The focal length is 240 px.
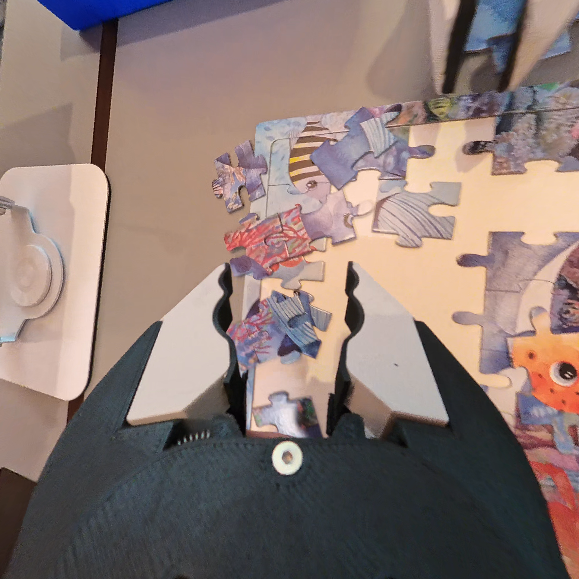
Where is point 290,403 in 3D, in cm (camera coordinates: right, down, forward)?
(0.1, 8.1, 17.4)

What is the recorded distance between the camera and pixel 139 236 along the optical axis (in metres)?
0.218

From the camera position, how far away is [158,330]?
0.086m

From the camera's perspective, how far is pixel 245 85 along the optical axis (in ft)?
0.627

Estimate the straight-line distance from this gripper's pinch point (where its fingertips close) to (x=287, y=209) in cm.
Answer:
5.1

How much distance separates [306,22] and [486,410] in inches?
10.14

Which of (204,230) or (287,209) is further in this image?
(204,230)

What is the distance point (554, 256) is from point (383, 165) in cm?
10.8

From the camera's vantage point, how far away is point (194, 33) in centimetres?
20.6

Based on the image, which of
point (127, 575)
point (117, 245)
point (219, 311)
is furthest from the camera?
point (117, 245)

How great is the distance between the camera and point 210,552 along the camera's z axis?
3.8cm

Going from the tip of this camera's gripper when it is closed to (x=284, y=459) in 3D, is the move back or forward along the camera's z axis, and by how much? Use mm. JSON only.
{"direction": "back", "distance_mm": 100}

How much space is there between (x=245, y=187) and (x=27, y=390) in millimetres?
311

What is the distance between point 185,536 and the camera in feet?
0.131

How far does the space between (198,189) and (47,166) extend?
0.186 metres

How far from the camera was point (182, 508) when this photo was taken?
43mm

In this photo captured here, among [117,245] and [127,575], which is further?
[117,245]

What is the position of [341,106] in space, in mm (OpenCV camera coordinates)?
(36, -127, 169)

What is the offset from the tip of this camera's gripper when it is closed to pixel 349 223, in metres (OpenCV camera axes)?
(0.041, -0.029, 0.012)

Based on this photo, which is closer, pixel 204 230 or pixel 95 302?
pixel 204 230

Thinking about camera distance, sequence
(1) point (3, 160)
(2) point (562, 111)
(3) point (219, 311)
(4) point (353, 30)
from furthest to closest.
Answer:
(1) point (3, 160)
(4) point (353, 30)
(2) point (562, 111)
(3) point (219, 311)

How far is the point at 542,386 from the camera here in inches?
5.24

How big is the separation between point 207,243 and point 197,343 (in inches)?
5.32

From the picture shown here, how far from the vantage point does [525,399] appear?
0.443ft

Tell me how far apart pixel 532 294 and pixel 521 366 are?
0.134 feet

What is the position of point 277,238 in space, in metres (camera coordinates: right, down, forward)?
(-0.009, -0.038, 0.179)

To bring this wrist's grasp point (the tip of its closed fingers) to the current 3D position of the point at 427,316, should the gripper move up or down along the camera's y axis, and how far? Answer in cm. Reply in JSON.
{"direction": "down", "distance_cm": 3.2}
